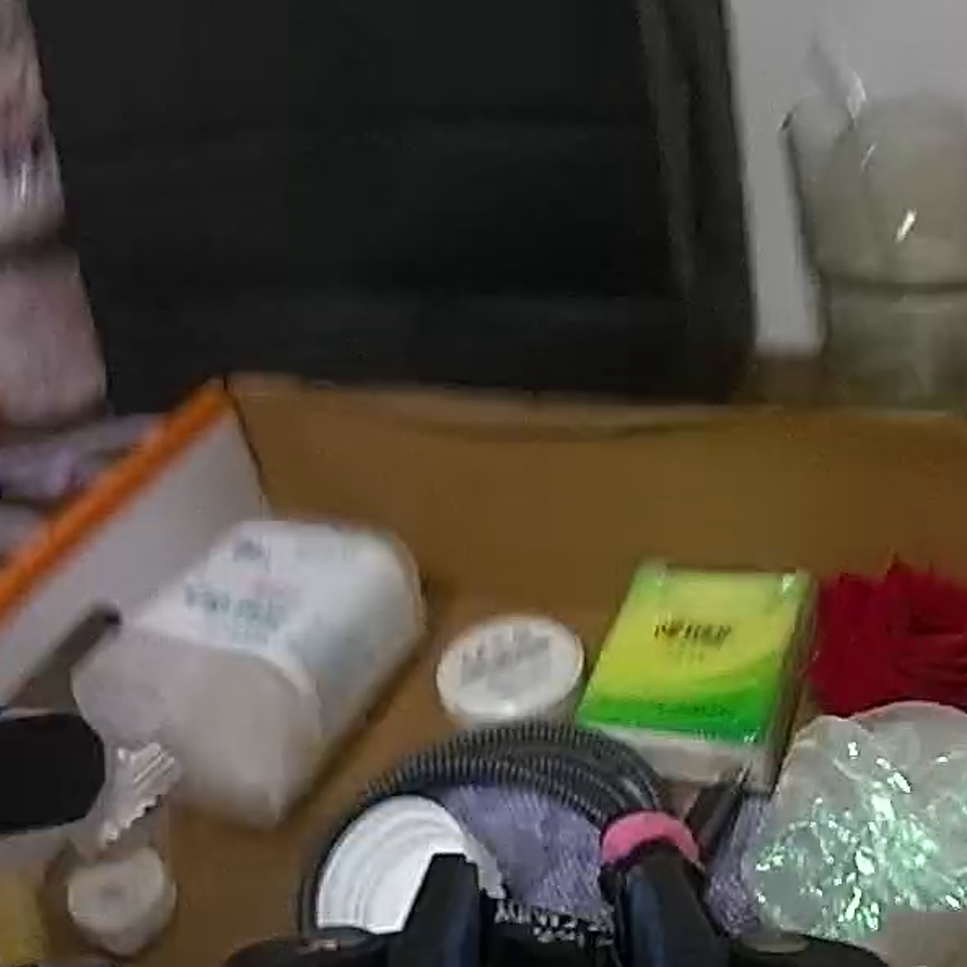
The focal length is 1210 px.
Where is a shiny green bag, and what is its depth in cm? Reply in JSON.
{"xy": [923, 813], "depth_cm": 20.7}
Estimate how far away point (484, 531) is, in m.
0.358
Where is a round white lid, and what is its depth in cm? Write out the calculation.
Position in the image: (503, 663)
Endpoints: (436, 679), (584, 660)
Apparent size = √((584 - 436)² + (679 - 660)²) = 149 px
Actual size ≈ 4.1 cm
Distance = focal length · actual size / apparent size = 1210 · 4.1 / 149 = 33.3 cm
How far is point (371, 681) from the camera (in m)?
0.326
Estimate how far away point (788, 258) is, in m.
0.478
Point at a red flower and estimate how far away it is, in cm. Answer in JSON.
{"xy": [914, 632], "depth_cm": 28.7}
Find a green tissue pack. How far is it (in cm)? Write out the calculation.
Position in the image: (694, 655)
Endpoints: (599, 647), (793, 690)
Apparent size = √((793 - 599)² + (690 - 647)²) = 199 px
Actual size ≈ 5.2 cm
Distance = focal length · actual size / apparent size = 1210 · 5.2 / 199 = 31.6 cm
